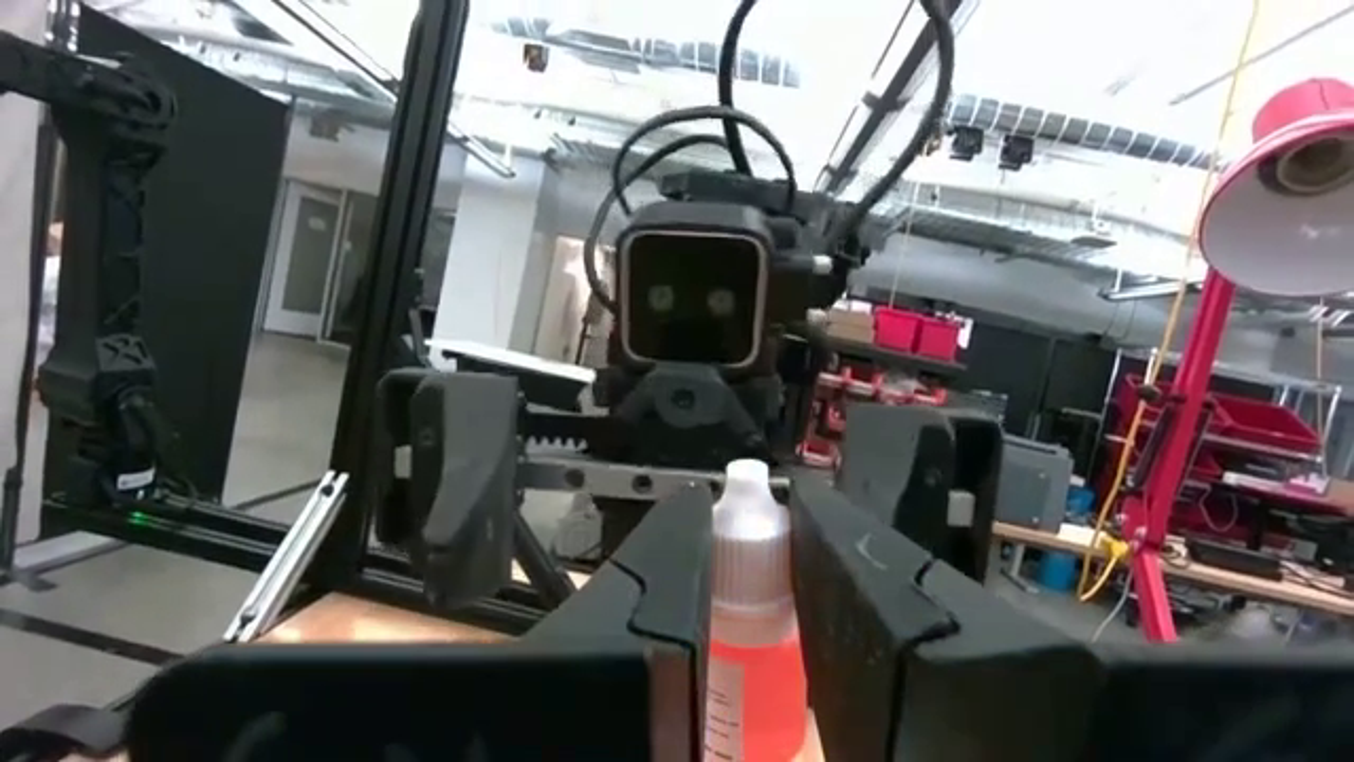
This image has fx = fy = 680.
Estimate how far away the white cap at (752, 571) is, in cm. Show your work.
Physical size ≈ 2.8 cm
Endpoints: (752, 460), (752, 640)
Apparent size = 640 - 460 = 180 px
Distance from the camera = focal length * physical size / apparent size = 680 * 2.8 / 180 = 10.6 cm
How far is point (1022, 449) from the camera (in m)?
2.163
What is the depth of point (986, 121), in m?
3.975
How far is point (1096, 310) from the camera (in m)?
4.598
